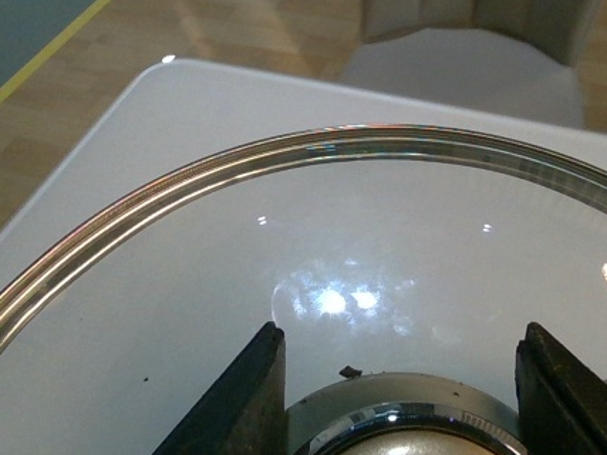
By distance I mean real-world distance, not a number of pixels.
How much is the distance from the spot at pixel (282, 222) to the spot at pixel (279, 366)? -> Approximately 99 millimeters
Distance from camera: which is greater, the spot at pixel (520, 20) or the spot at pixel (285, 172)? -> The spot at pixel (520, 20)
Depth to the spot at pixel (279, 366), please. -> Approximately 87 millimeters
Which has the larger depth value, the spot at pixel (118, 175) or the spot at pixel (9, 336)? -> The spot at pixel (118, 175)
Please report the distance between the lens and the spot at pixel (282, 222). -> Approximately 184 millimeters
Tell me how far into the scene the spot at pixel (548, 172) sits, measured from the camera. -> Approximately 165 millimeters
